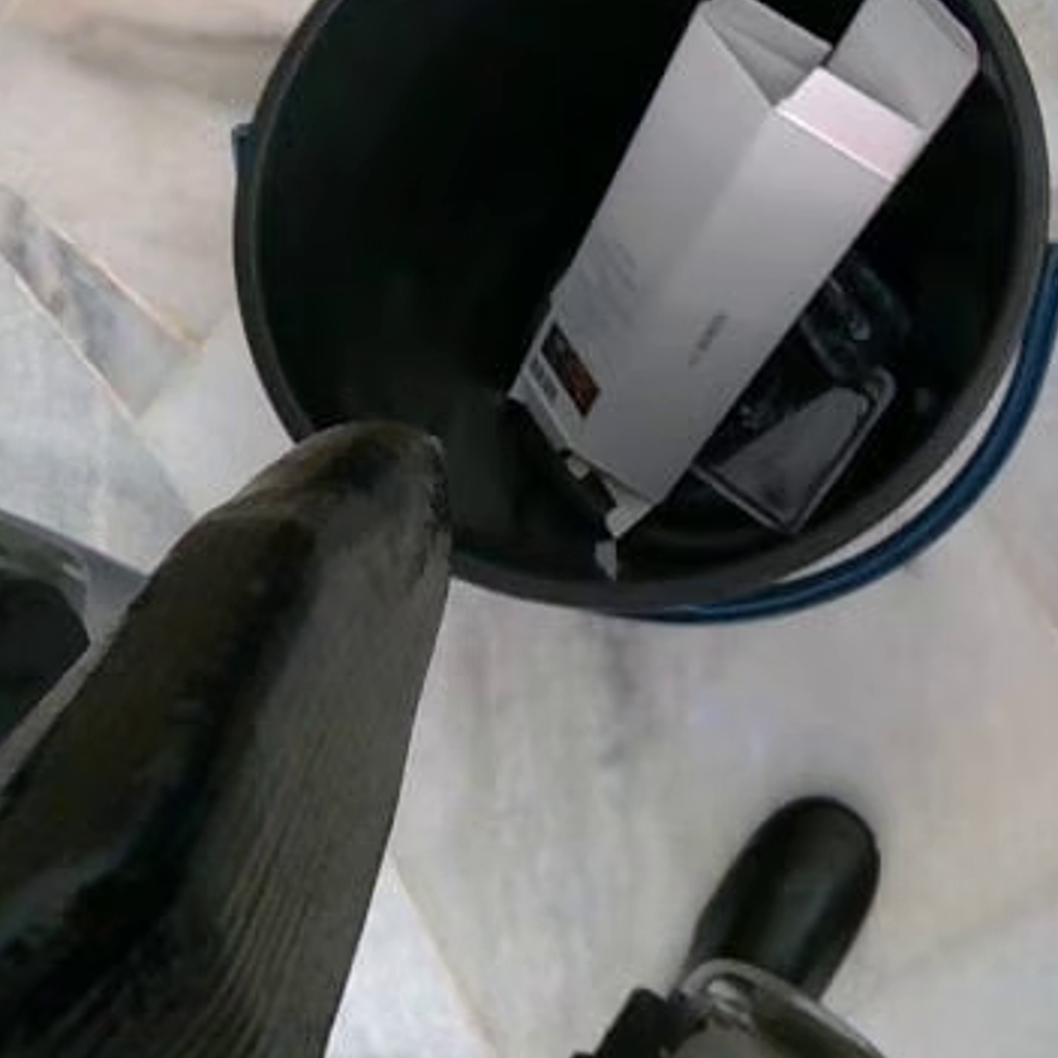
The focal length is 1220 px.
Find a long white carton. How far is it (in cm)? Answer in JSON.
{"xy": [770, 145], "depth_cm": 48.2}
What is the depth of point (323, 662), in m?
0.07
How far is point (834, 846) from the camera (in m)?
0.63
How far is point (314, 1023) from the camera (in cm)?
7.6
